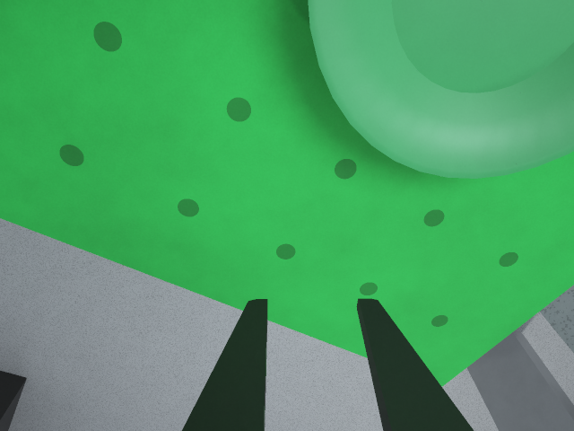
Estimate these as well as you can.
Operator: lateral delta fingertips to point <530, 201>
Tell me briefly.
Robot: Around 121 mm to the right.
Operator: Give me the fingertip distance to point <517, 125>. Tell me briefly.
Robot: Looks like 121 mm.
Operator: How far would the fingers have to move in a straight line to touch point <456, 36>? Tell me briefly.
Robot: My estimate: 119 mm.
